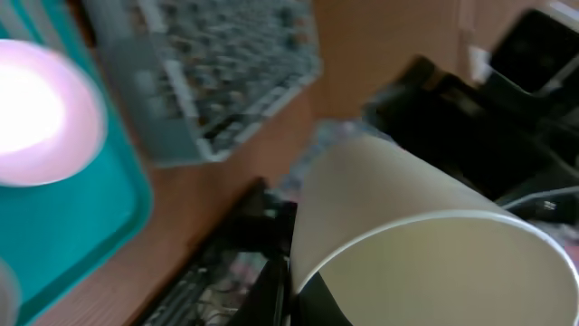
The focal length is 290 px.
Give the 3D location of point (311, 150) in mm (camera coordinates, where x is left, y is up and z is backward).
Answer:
(-77, 47, -1060)

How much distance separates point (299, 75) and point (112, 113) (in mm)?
457

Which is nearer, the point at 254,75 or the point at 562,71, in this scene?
the point at 562,71

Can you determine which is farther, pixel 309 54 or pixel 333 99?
pixel 333 99

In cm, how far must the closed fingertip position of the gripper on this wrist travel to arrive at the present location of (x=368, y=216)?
3.7

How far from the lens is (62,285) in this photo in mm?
298

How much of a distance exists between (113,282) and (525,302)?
15.98 inches

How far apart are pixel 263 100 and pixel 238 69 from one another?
0.077 metres

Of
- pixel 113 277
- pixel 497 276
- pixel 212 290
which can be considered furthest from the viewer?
pixel 212 290

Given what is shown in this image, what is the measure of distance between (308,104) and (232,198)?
0.480 meters

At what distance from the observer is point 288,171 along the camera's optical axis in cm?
79.9

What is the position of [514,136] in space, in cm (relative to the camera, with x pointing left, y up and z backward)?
(-14.9, 1.8, -19.3)

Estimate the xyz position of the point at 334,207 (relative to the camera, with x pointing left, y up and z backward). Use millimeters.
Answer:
(-13, -13, -85)

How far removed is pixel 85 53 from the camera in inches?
12.66

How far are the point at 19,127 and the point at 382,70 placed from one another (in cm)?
79.8

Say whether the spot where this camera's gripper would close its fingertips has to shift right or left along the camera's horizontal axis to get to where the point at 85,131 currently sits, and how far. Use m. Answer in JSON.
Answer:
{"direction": "left", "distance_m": 0.208}

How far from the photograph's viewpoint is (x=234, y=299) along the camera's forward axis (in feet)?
1.737

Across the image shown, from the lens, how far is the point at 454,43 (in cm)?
73.9

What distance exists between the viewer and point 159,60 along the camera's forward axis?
1.048 ft

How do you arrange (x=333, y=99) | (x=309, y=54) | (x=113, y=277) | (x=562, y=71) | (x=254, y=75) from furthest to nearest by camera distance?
1. (x=333, y=99)
2. (x=309, y=54)
3. (x=254, y=75)
4. (x=113, y=277)
5. (x=562, y=71)

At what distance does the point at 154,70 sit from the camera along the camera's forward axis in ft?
1.079

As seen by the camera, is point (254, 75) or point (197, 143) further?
point (254, 75)

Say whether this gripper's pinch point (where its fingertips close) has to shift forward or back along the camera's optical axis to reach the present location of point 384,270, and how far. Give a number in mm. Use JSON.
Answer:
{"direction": "forward", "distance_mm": 22}

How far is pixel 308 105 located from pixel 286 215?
55.2 cm

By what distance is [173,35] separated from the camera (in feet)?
1.427

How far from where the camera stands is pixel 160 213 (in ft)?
1.380

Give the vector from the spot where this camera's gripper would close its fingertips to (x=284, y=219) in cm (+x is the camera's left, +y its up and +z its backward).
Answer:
(0.8, -5.5, -37.2)
